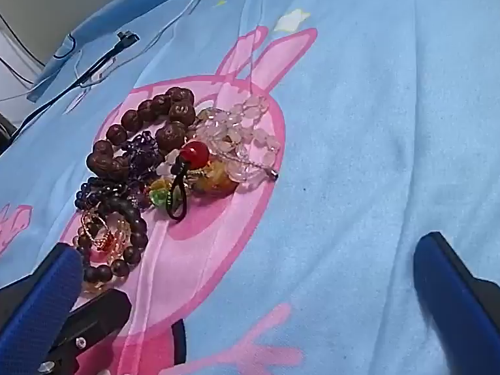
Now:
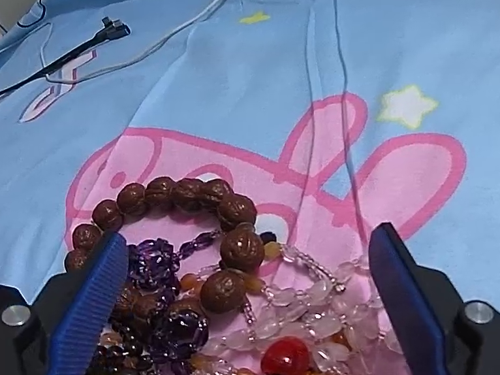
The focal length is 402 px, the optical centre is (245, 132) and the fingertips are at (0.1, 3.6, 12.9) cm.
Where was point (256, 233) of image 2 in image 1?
[193, 105]
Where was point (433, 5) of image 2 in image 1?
out of view
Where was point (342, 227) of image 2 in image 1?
[242, 92]
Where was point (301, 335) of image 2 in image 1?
[204, 140]
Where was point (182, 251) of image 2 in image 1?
[156, 131]
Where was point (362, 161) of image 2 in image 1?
[258, 57]
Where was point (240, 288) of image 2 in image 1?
[180, 133]
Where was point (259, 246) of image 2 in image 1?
[190, 108]
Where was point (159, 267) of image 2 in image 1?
[142, 144]
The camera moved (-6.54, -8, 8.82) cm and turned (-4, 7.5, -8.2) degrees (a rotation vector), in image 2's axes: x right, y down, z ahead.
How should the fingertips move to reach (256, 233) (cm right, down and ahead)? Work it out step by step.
Same point in image 1: (193, 105)
Lens distortion: small
Without the rotation = (193, 105) rotated by (4, -7.5, 8.2) degrees = (144, 64)
Disparity in y = 64 - 233 = -169 px
Pixels from centre = 64 - 132 = -68 px
Depth = (focal length * move down - pixels from centre * move ahead) / disparity = (402 * (-8) - (-68) * 8.82) / (-169) = (-3216 - (-599.76)) / (-169) = -2616.24 / (-169) = 15.5 cm
Right of the camera = (x - centre x) * depth / focal length = (256 - 245) * 15.5 / 402 = 0.4 cm
Down from the camera = (y - centre y) * depth / focal length = (233 - 132) * 15.5 / 402 = 3.9 cm
Offset = (right, down, depth) - fingertips = (0.4, 3.9, 15.5) - (0.1, 3.6, 12.9) = (0.3, 0.3, 2.6) cm
Between the fingers? no
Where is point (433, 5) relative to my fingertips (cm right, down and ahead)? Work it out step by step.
Same point in image 1: out of view, so can't triangulate
Depth by eye ≈ 21.6 cm
Right of the camera ≈ 11.4 cm
Down from the camera ≈ -7.7 cm
Offset = (right, down, depth) - fingertips = (11.4, -7.7, 21.6) - (0.1, 3.6, 12.9) = (11.3, -11.3, 8.7) cm
Between the fingers? no
